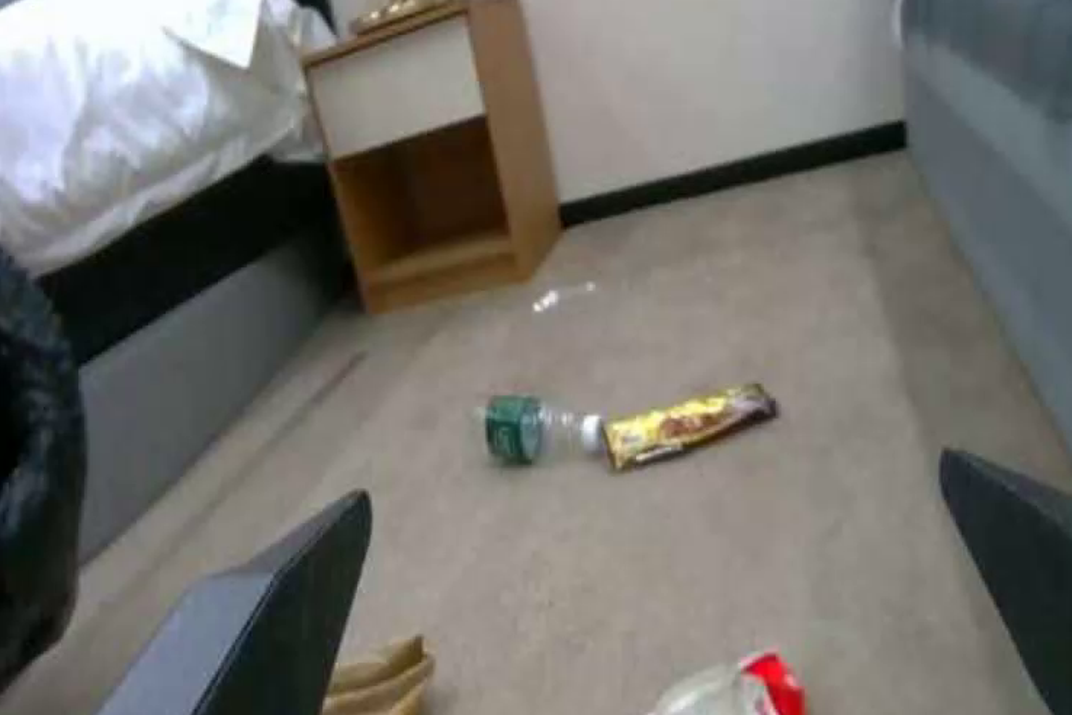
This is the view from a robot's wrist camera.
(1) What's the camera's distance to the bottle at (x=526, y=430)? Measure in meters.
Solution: ~0.889 meters
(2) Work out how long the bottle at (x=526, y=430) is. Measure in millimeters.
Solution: ~148 millimeters
